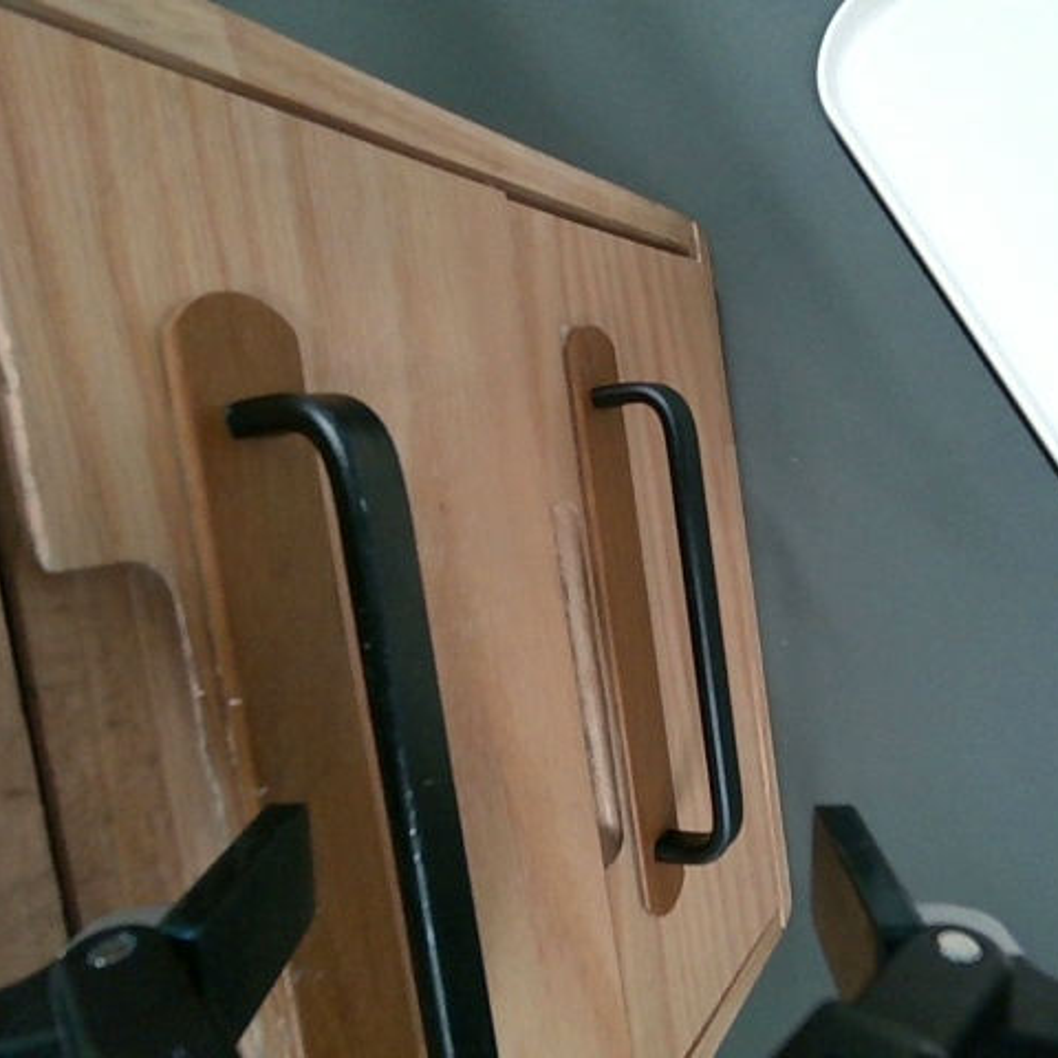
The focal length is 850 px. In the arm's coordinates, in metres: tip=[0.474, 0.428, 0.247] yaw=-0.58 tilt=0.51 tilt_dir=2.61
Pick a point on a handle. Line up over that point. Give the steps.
Handle: at (679, 847)
Spot straight below the gripper: (874, 563)
Offset right in the image ≈ -0.036 m
Offset up in the image ≈ -0.081 m
Image right, in the arm's axes = (cos(yaw), sin(yaw)) = (cos(-0.58), sin(-0.58)) = (0.836, -0.548)
Image up, in the arm's axes = (-sin(yaw), cos(yaw)) = (0.548, 0.836)
Move = offset right × image right + offset up × image up = -0.036 × (0.836, -0.548) + (-0.081) × (0.548, 0.836) = (-0.074, -0.048) m
Target = tip + move = (0.474, 0.428) + (-0.074, -0.048) = (0.400, 0.380) m
Distance to move = √((-0.074)² + (-0.048)²) = 0.088 m
Lined up before the move (within 0.02 m)? 0.088 ≥ 0.02, so no
